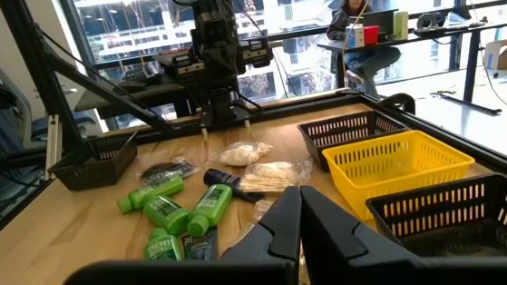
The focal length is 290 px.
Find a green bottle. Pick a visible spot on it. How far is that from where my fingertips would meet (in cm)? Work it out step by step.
Where the fingertips would meet: pixel (303, 195), depth: about 10.9 cm
Green bottle: pixel (206, 214), depth: about 36.1 cm
Ahead = object depth - fingertip depth = 36.1 - 10.9 = 25.2 cm
Right of the fingertips: about -9.5 cm
Down from the fingertips: about 6.7 cm
Total distance = sqrt(ahead^2 + right^2 + down^2) = sqrt(25.2^2 + (-9.5)^2 + 6.7^2) = 27.8 cm
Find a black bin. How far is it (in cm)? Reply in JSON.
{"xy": [92, 167], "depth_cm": 51.3}
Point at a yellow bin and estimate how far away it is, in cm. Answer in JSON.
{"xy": [399, 162], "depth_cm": 43.8}
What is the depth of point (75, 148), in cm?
61.0
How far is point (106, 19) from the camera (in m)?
3.252
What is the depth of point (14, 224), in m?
0.450
